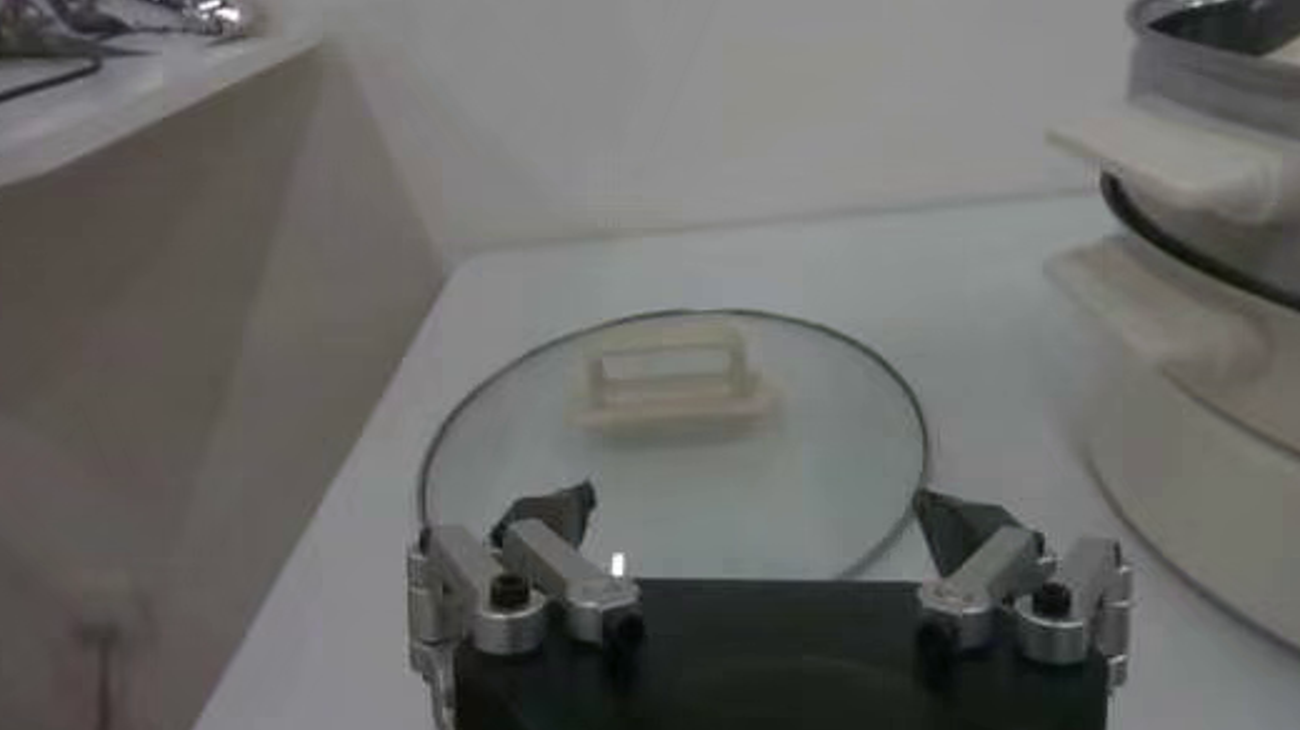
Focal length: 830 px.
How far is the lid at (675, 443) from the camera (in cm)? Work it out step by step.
Physical size ≈ 28.3 cm
Opposite edges: (436, 440), (929, 447)
Size in the image = √((929 - 436)² + (447 - 440)²) = 493 px
Depth = focal length · physical size / size in the image = 830 · 28.3 / 493 = 47.6 cm
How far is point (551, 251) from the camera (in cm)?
71.2
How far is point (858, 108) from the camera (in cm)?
68.6
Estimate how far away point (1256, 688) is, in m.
0.311
